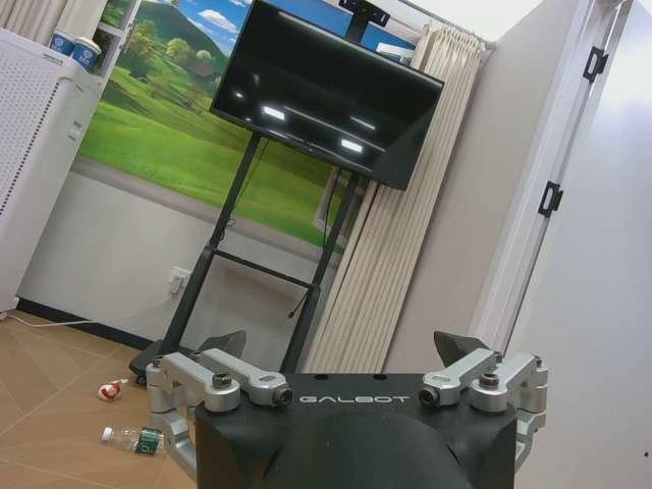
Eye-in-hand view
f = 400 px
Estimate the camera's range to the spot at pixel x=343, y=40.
1.75 m
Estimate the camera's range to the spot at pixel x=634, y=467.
1.30 m
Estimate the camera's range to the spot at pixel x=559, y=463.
1.29 m
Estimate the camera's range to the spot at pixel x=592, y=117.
1.38 m
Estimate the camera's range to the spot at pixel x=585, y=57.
1.41 m
